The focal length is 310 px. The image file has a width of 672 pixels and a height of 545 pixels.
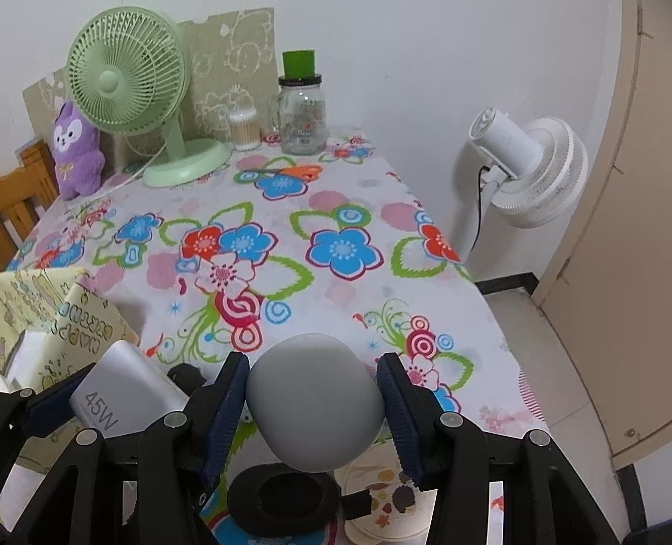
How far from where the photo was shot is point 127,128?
1.171 feet

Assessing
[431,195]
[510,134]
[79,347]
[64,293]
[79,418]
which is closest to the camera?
[79,418]

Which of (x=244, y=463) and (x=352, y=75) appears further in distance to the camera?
(x=352, y=75)

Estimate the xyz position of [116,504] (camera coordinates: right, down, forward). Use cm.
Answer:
(-5.6, 6.1, 4.8)

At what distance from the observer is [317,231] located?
0.356 m

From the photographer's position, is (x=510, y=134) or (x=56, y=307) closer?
(x=56, y=307)

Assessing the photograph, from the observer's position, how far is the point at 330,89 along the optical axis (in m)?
0.565

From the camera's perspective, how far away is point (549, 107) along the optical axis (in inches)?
25.08

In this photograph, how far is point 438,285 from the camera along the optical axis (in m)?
0.299

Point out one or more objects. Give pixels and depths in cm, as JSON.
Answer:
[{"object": "grey egg-shaped speaker", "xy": [316, 403], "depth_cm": 10.2}, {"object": "black ear cushion", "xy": [282, 498], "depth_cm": 15.1}]

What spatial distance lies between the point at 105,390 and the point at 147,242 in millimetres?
304

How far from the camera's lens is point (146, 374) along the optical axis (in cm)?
10.3

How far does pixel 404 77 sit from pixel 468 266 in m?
0.733

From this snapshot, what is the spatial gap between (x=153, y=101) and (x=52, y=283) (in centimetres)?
29.6

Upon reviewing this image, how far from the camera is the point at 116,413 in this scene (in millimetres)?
91

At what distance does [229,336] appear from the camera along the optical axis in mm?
252

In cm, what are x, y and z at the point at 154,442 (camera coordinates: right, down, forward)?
(-4.6, 4.4, 6.0)

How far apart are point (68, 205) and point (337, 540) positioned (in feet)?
2.284
